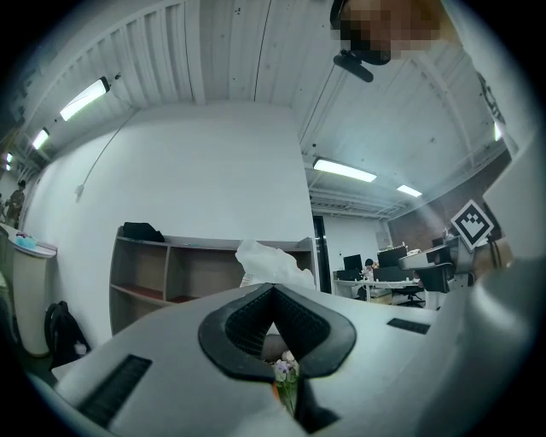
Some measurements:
the spot at x=376, y=212 depth (from camera) - 3.86 meters
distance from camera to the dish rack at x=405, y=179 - dish rack not found
shallower of the spot at x=301, y=131 and the spot at x=332, y=235 - the spot at x=301, y=131
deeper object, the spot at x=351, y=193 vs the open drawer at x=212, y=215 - no open drawer in this image
wad pixel - x=268, y=266
